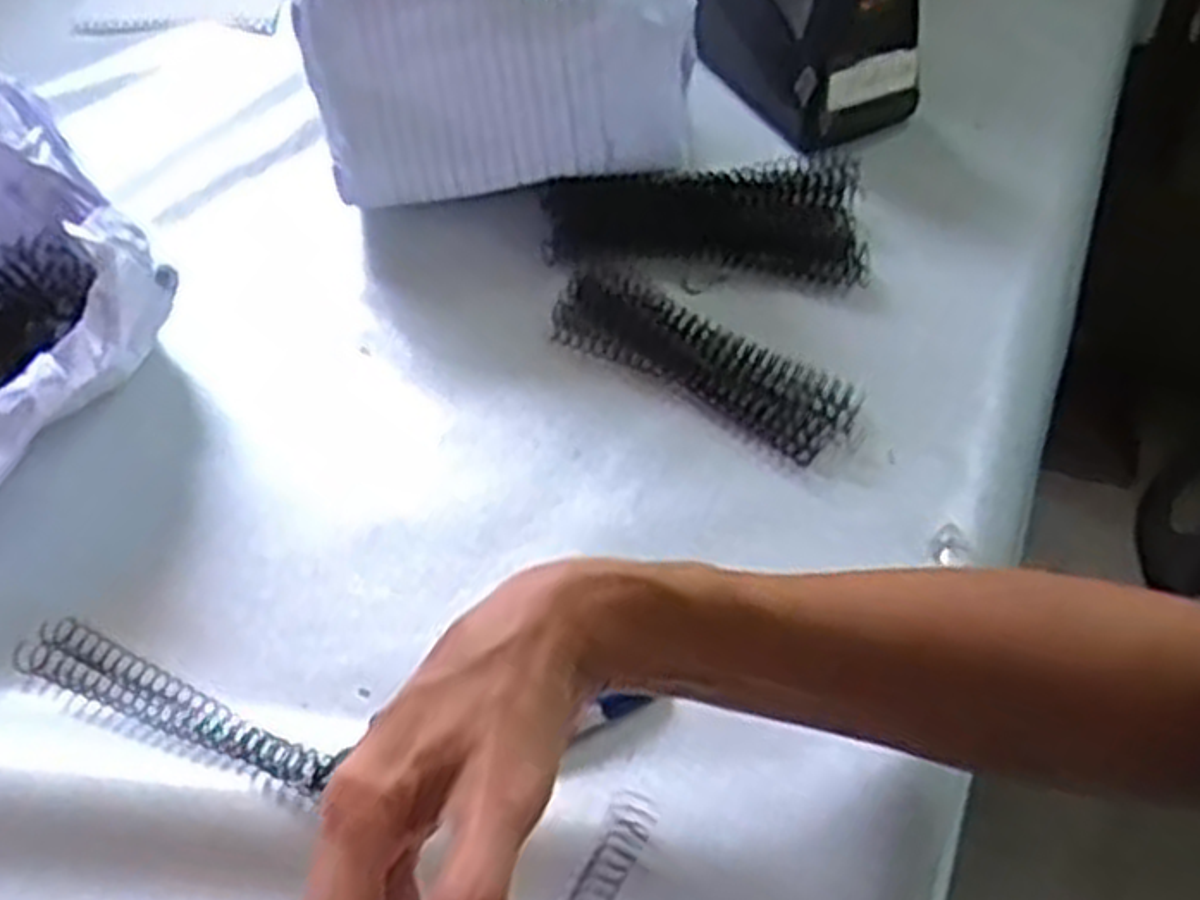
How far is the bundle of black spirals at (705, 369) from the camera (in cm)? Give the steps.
Edges: (561, 292), (848, 438)
True span ≈ 14.8 cm
Span in the image = √((848 - 561)² + (438 - 292)²) = 322 px
Focal length ≈ 1250 px
Depth = focal length × true span / span in the image = 1250 × 14.8 / 322 = 57.5 cm
